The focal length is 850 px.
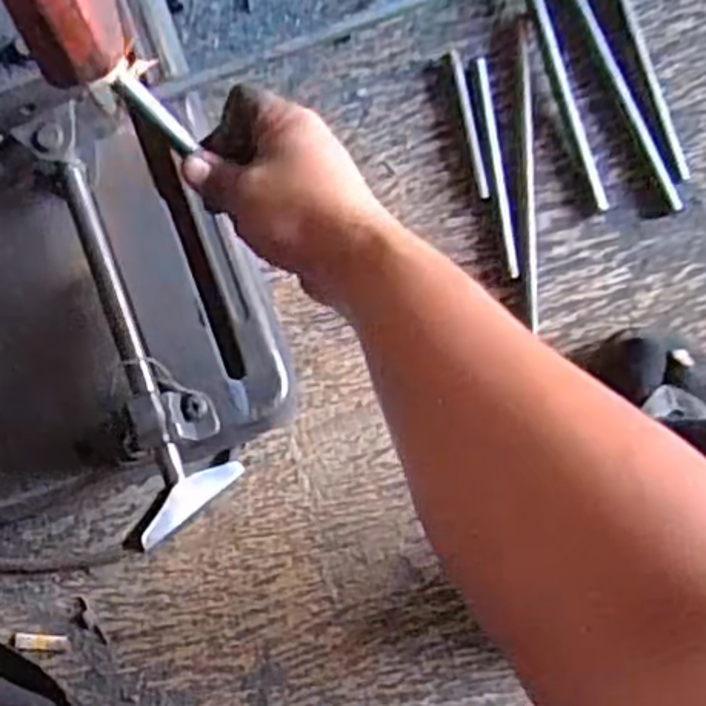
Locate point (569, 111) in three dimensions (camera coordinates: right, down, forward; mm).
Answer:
(157, -174, 695)

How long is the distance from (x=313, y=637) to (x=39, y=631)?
0.701 ft

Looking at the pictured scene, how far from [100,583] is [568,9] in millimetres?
554

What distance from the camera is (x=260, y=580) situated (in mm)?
637

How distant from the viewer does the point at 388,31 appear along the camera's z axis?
2.312 feet

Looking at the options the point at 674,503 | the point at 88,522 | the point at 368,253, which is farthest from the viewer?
the point at 88,522

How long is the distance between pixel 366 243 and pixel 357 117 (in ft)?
1.065

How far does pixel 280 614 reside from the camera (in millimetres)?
634

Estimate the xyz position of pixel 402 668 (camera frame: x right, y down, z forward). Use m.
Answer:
(0.037, 0.241, 0.634)

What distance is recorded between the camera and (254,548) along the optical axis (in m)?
0.639

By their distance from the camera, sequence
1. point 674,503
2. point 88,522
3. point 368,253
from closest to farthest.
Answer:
point 674,503
point 368,253
point 88,522

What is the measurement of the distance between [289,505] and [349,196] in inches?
11.99

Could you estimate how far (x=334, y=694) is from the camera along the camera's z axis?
62.7cm

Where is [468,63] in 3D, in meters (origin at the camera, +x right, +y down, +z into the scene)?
(0.081, -0.210, 0.693)

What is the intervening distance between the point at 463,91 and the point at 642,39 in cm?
13.7

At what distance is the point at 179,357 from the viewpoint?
1.926 feet

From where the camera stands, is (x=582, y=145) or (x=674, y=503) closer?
(x=674, y=503)

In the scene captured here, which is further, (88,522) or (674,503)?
(88,522)

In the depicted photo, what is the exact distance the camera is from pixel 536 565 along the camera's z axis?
288 mm

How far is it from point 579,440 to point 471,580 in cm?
6.4

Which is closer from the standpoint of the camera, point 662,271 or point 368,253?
point 368,253

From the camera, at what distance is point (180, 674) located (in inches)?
24.52

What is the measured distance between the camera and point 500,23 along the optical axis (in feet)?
2.300
